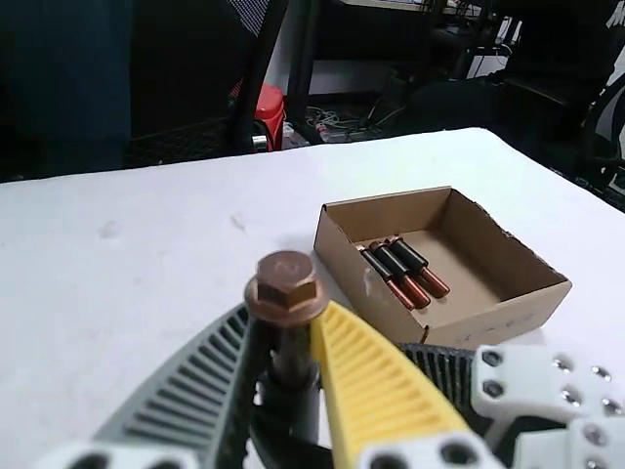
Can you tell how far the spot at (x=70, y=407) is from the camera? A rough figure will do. approximately 24 cm
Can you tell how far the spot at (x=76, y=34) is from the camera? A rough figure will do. approximately 37 cm
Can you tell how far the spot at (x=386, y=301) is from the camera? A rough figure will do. approximately 29 cm
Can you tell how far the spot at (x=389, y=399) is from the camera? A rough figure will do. approximately 9 cm
